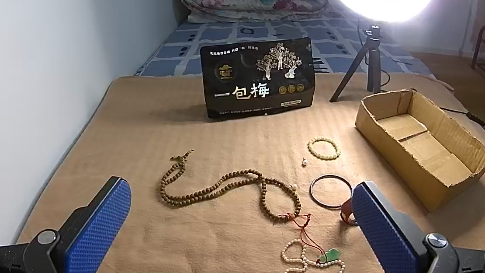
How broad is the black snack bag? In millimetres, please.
153
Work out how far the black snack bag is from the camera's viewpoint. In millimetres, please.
547
